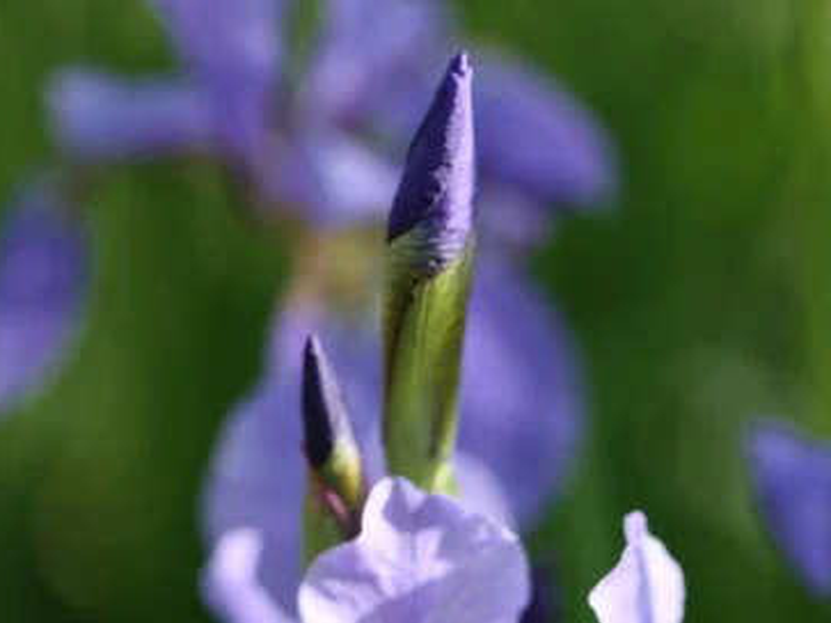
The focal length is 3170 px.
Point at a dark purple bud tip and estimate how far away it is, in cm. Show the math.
Pixel: (440, 170)
Edge pixels: (438, 262), (461, 53)
Span in pixels = √((461 − 438)² + (262 − 53)²) = 210 px
True span ≈ 2.1 cm
Distance from the camera = focal length × true span ÷ span in pixels = 3170 × 2.1 ÷ 210 = 31.7 cm
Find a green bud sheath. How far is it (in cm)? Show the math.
Pixel: (429, 285)
Edge pixels: (415, 482), (461, 56)
Span in pixels = √((461 − 415)² + (482 − 56)²) = 428 px
True span ≈ 4.4 cm
Distance from the camera = focal length × true span ÷ span in pixels = 3170 × 4.4 ÷ 428 = 32.6 cm
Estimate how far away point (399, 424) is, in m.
0.33
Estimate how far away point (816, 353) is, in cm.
52.0
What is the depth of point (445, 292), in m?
0.32
